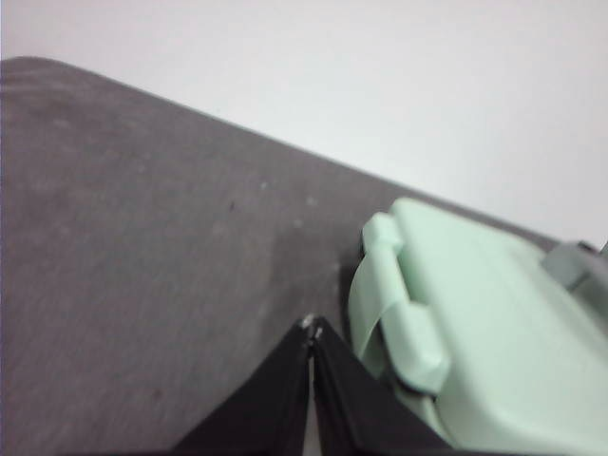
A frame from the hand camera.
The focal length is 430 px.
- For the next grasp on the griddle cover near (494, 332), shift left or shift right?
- Going by the photo, right.
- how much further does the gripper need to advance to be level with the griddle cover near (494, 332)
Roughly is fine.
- 5 inches along the approach axis.
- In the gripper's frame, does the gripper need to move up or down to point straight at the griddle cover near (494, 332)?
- Move down.
